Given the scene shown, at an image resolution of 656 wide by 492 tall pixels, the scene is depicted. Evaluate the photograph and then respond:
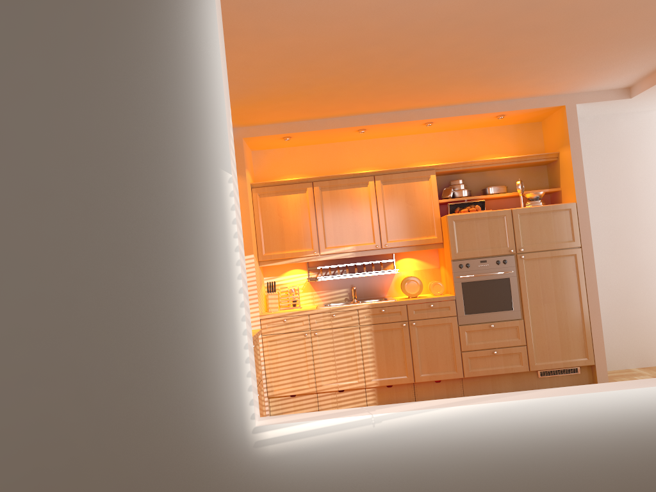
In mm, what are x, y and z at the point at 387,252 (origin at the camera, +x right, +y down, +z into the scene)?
(575, 59, 5513)

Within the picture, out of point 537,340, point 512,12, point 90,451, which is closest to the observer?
point 90,451

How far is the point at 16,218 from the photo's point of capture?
1683 millimetres

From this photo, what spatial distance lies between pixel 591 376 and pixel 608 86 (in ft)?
8.69

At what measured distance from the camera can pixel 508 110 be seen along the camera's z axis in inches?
207

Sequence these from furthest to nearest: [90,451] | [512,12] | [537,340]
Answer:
[537,340] > [512,12] > [90,451]

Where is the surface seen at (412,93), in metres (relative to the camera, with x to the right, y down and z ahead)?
(0.71, -1.27, 4.74)

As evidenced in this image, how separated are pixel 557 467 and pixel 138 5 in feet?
6.03

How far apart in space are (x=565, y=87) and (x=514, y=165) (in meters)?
0.90

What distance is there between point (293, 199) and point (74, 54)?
3845 mm

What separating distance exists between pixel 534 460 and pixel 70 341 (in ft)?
4.58

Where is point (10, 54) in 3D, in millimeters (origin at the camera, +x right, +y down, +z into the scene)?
(-950, -572, 1699)

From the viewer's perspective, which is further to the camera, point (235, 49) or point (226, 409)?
point (235, 49)

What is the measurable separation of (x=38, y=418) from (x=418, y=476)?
3.67 feet

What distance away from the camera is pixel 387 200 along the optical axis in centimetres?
551

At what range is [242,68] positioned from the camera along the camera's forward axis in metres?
3.77

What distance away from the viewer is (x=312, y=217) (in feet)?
18.0

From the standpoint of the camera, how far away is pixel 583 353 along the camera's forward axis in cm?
518

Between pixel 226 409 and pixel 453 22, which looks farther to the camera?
pixel 453 22

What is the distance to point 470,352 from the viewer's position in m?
5.18

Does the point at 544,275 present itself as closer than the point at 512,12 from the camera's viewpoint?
No

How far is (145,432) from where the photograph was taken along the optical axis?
1658mm

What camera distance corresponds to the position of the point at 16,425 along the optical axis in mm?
1662
